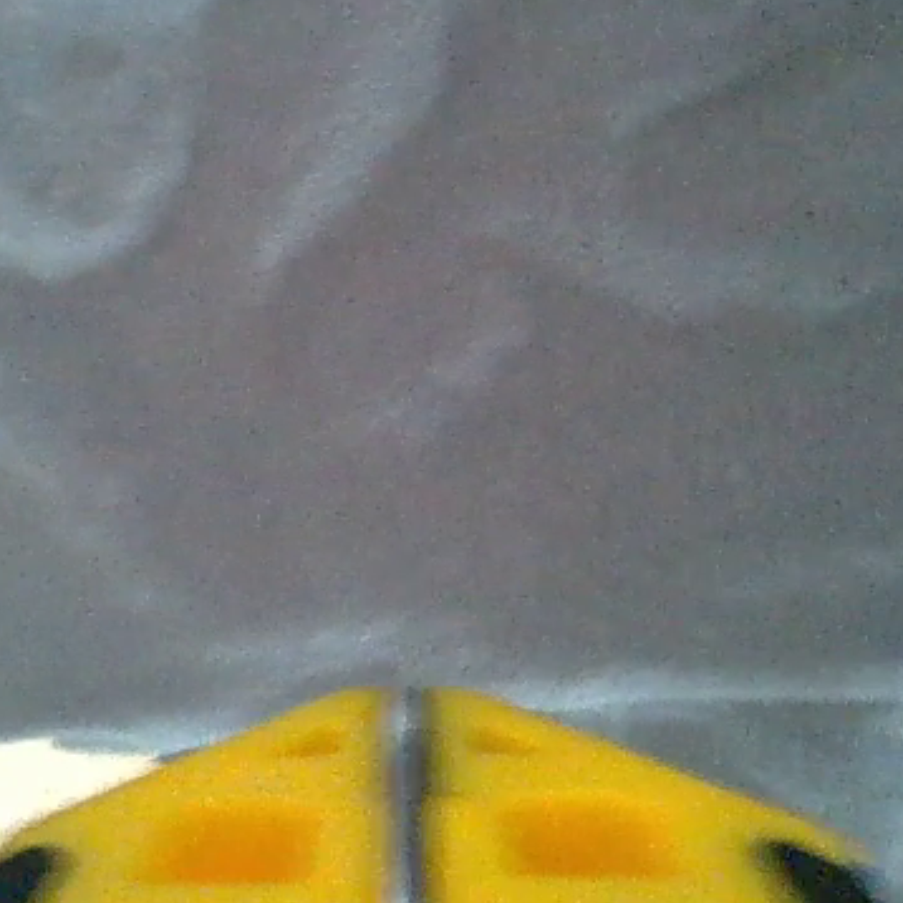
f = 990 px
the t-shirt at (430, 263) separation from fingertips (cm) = 9
